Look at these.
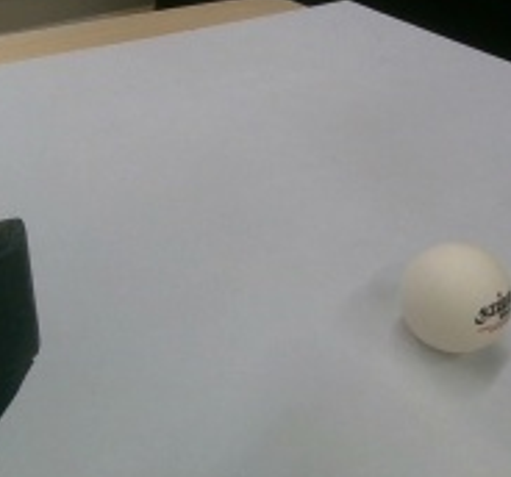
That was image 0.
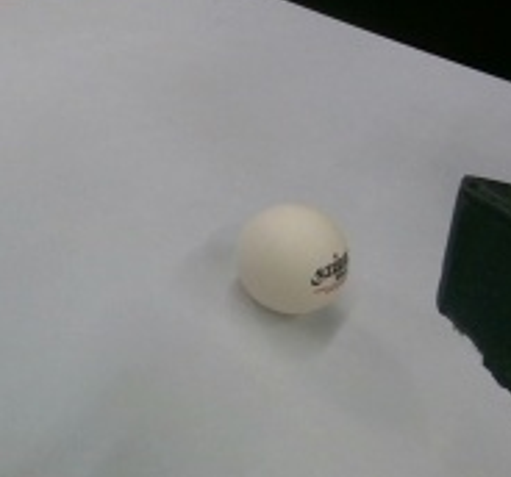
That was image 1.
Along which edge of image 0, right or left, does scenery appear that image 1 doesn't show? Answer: left
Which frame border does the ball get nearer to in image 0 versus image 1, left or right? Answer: right
